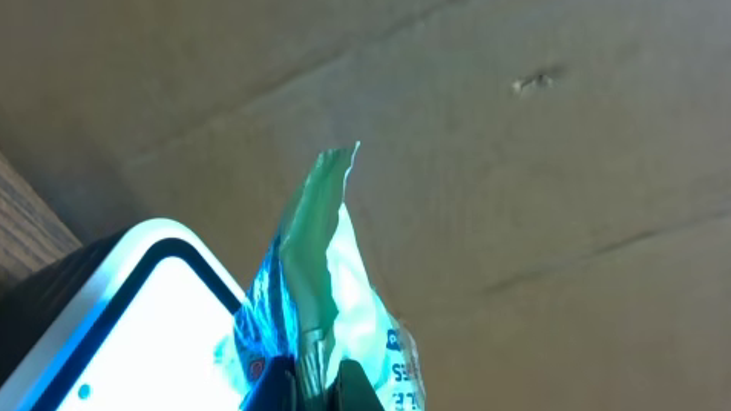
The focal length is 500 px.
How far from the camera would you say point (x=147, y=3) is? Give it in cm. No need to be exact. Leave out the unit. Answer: 19
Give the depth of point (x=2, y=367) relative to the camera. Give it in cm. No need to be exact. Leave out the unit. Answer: 12
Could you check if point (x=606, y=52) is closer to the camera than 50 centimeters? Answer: Yes.
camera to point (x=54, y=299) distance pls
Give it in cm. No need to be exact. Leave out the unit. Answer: 13
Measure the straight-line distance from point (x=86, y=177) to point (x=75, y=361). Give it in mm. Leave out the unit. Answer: 125
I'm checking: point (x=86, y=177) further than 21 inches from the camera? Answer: No.
